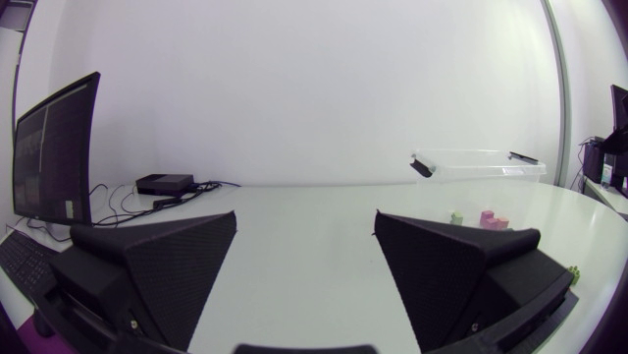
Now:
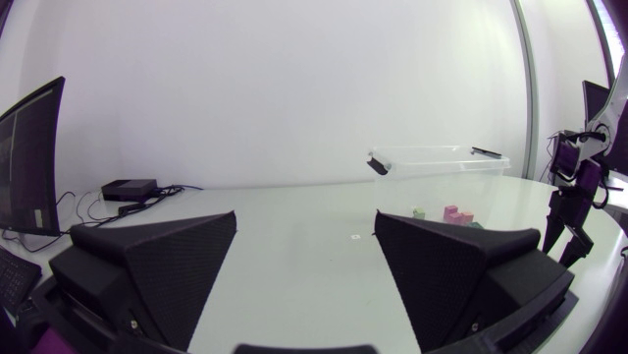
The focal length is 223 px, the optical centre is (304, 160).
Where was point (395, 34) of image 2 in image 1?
[433, 35]
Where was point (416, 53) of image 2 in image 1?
[453, 54]
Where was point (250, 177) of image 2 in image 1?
[289, 175]
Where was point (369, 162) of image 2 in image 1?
[412, 164]
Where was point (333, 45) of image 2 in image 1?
[372, 46]
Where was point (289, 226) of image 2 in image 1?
[328, 226]
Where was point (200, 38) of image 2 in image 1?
[239, 37]
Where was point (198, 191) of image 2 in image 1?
[236, 187]
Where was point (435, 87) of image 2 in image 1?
[472, 89]
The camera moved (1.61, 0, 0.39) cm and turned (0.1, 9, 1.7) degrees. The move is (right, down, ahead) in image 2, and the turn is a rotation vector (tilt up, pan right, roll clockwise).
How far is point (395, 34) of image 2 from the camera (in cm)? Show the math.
Same point in image 1: (433, 35)
Lens distortion: too large to triangulate
Estimated depth ≈ 72.9 cm
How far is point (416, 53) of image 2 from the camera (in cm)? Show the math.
Same point in image 1: (453, 54)
Lens distortion: too large to triangulate
Estimated depth ≈ 74.9 cm
